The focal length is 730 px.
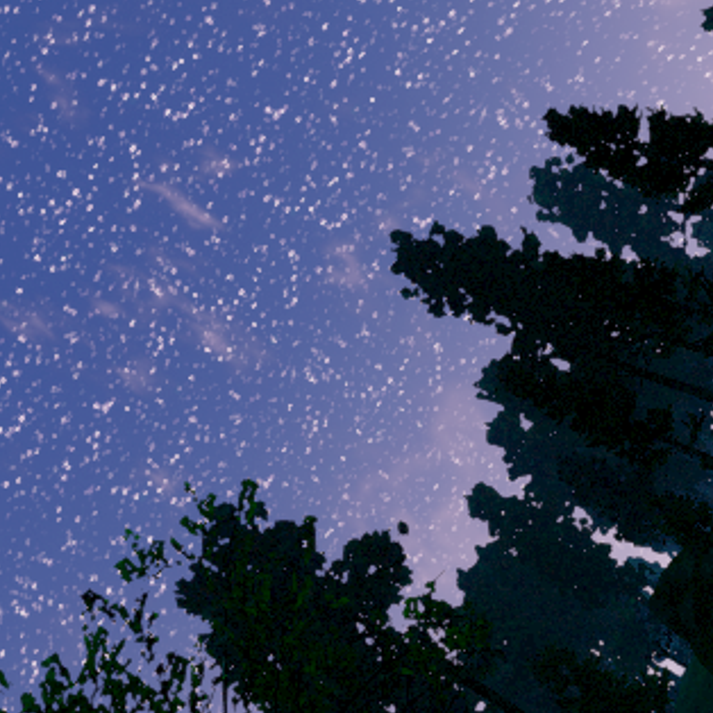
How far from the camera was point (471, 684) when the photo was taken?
67.9m

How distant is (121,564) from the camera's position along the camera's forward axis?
15.1 meters

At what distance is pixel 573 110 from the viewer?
146ft

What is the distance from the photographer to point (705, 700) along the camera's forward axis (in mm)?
61706

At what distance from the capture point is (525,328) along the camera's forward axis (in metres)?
69.9

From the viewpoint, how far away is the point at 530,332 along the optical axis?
68.2 metres
